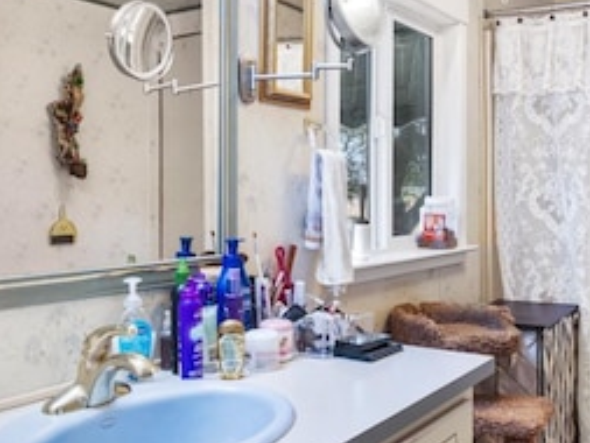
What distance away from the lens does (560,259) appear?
2.88 m

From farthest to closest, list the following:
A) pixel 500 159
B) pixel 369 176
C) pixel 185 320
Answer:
1. pixel 500 159
2. pixel 369 176
3. pixel 185 320

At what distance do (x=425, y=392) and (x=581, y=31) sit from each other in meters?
2.00

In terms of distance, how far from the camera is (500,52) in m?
2.96

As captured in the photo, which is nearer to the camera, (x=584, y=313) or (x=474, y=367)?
(x=474, y=367)

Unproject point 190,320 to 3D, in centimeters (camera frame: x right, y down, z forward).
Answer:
(-21, 20, 145)

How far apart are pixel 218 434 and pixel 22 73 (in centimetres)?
73

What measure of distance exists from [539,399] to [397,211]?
0.82 m

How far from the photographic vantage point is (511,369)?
99.0 inches

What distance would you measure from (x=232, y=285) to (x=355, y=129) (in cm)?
108

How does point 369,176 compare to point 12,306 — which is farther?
point 369,176

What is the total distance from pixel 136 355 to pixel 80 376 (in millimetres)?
107

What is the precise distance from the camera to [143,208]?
1.52 metres

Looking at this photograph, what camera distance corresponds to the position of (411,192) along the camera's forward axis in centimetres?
275

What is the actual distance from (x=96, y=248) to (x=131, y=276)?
95 millimetres

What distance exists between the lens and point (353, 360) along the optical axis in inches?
62.6

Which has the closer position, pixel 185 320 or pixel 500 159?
pixel 185 320

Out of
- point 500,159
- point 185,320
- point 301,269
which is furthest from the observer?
point 500,159

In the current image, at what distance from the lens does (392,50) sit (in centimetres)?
259

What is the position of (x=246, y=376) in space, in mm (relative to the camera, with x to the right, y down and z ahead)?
(-95, 309, 1451)

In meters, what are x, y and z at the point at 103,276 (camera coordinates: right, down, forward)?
(-0.37, 0.11, 1.42)

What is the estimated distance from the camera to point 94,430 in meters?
1.21

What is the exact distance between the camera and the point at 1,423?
118cm
